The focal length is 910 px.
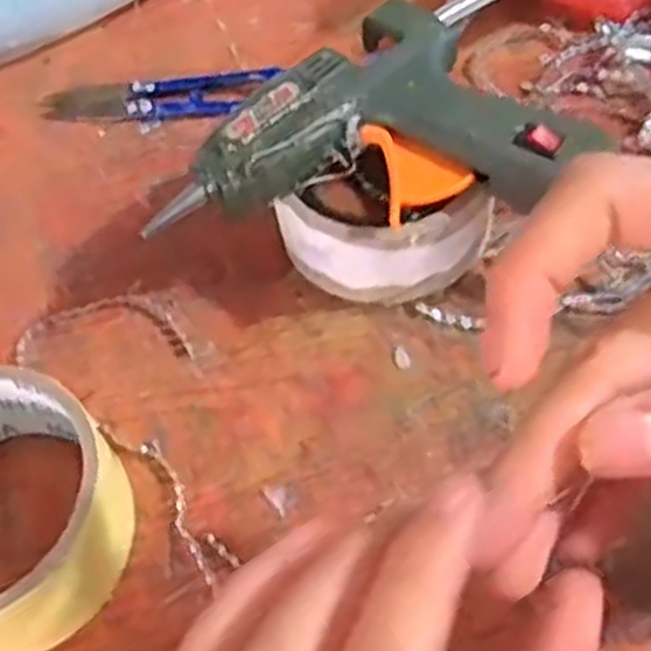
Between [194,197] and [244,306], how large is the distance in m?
0.058

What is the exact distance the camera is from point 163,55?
44.4 cm

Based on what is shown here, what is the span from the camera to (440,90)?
0.320 meters

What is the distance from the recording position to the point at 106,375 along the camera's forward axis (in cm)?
34.4

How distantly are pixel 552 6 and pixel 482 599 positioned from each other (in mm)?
337

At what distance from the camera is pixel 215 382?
0.340m

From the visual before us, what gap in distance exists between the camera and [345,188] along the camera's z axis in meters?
0.385

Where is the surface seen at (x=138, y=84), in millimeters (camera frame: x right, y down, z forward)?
(-90, -116, 425)

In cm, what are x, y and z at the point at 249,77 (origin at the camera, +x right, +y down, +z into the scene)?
(-3.6, -11.7, 42.1)

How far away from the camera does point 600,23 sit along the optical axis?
1.385 ft

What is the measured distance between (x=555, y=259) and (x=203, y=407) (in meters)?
0.198

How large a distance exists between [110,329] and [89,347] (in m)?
0.011

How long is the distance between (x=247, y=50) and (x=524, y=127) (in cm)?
18.4

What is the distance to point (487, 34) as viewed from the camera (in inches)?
16.93

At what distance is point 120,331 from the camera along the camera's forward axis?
355mm

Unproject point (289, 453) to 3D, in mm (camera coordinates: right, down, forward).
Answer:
(-13, 45, 322)

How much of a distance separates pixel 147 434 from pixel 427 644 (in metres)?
0.204

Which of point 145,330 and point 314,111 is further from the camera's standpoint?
point 145,330

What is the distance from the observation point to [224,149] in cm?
31.0
